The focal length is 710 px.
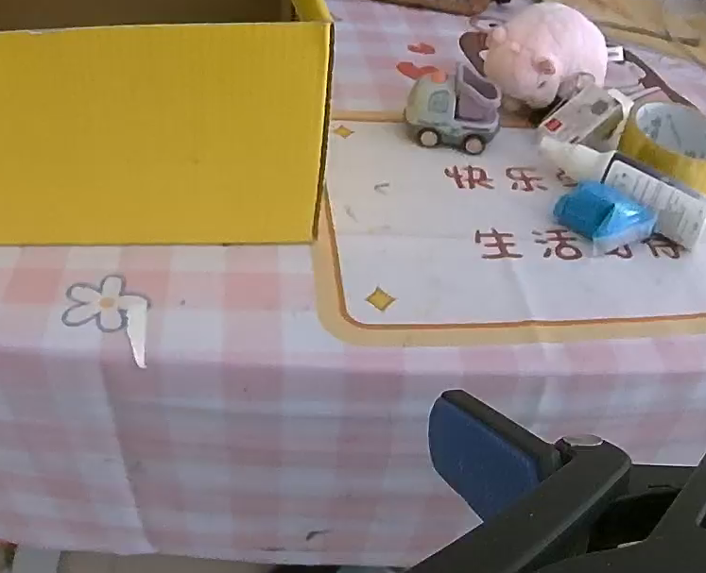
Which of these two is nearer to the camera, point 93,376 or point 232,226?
point 93,376

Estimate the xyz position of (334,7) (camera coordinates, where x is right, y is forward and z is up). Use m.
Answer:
(-0.011, 0.616, 0.256)

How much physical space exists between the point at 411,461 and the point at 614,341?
11.4 cm

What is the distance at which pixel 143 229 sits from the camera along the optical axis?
1.084 ft

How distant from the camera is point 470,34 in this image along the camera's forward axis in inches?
23.67

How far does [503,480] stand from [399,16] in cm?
57.5

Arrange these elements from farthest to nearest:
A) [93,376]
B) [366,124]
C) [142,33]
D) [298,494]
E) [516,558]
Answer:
1. [366,124]
2. [298,494]
3. [93,376]
4. [142,33]
5. [516,558]

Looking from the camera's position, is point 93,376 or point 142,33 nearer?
point 142,33

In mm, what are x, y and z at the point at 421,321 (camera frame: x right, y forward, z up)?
(32, 324, -16)

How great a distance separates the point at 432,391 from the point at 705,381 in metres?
0.147

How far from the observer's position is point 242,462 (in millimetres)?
333

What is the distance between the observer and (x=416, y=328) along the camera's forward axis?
1.052 feet

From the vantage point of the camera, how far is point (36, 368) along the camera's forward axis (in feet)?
0.933

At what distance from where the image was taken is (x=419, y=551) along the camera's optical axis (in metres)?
0.408

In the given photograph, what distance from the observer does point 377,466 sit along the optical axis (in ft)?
1.119

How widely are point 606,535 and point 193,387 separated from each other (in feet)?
0.759

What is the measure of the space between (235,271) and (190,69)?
0.330 feet

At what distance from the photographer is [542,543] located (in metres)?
0.076

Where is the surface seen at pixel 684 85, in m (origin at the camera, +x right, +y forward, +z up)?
(0.315, 0.585, 0.174)

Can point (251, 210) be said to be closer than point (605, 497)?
No

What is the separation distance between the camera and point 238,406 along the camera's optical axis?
304 mm

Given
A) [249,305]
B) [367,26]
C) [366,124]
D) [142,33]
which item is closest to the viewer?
[142,33]
